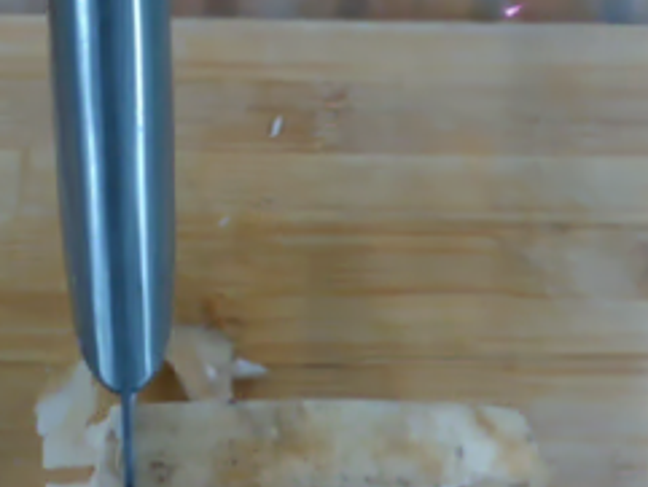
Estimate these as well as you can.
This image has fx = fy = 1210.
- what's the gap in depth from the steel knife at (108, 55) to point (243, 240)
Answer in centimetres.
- Looks like 19.1 centimetres.
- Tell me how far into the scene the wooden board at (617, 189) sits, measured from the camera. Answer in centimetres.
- I'd say 36.8 centimetres.
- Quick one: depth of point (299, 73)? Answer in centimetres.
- It's about 35.0 centimetres away.
